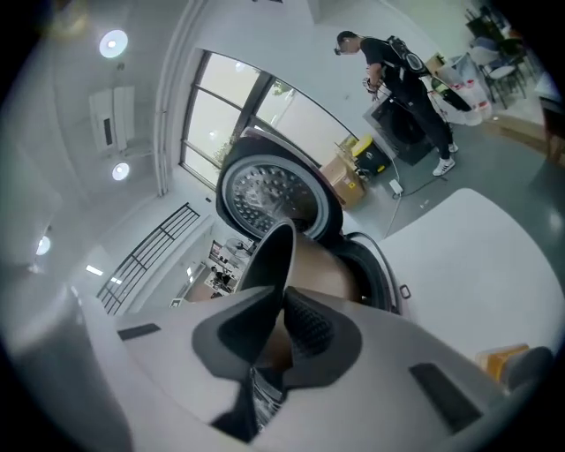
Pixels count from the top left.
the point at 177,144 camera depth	306.6 centimetres
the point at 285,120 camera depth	223.1 centimetres
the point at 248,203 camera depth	29.9 centimetres
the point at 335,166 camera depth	208.0 centimetres
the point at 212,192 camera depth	390.1 centimetres
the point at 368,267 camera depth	17.7 centimetres
